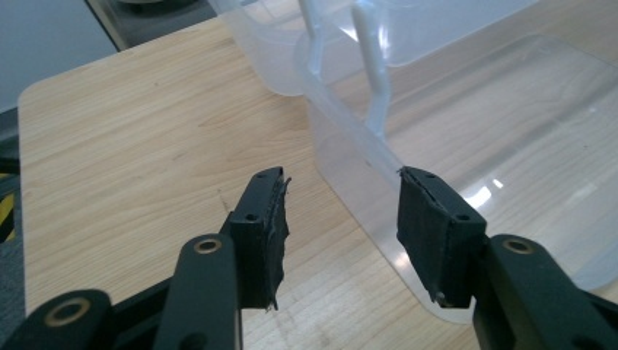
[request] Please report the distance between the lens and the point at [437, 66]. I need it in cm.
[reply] Approximately 33 cm
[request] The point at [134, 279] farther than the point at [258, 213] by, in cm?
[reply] Approximately 14 cm
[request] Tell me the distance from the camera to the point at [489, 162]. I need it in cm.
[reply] Approximately 25 cm
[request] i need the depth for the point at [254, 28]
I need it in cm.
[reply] Approximately 23 cm
